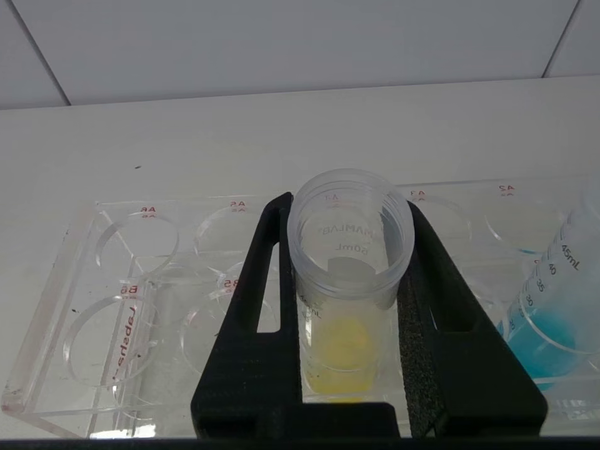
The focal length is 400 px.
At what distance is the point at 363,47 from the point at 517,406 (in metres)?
0.297

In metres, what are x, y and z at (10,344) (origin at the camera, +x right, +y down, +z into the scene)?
(-0.149, 0.062, 0.210)

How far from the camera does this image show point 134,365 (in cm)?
20.0

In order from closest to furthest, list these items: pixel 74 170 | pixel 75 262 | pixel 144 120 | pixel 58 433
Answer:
pixel 58 433, pixel 75 262, pixel 74 170, pixel 144 120

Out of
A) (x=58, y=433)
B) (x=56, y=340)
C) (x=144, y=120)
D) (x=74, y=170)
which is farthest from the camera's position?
(x=144, y=120)

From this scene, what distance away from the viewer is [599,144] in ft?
0.931

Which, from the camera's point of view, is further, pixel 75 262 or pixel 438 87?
pixel 438 87

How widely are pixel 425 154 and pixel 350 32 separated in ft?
0.355

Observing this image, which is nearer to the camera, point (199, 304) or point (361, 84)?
point (199, 304)

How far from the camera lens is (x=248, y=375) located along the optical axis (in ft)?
0.233

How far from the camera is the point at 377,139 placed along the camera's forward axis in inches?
11.63

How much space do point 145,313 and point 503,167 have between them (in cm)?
24.5

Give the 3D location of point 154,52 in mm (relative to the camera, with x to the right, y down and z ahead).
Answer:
(-110, -131, 305)

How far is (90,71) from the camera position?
1.034 ft

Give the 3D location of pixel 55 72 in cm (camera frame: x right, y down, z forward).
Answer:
(-19.1, -11.9, 31.5)

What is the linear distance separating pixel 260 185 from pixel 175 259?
7.5 centimetres

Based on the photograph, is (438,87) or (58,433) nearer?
(58,433)

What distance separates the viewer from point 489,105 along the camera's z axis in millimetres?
315

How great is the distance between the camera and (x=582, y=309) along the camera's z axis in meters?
0.120

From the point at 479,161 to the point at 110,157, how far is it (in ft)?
0.861

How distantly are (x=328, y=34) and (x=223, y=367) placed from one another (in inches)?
11.21

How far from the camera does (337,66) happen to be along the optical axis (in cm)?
32.0

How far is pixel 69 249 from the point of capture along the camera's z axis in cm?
24.3
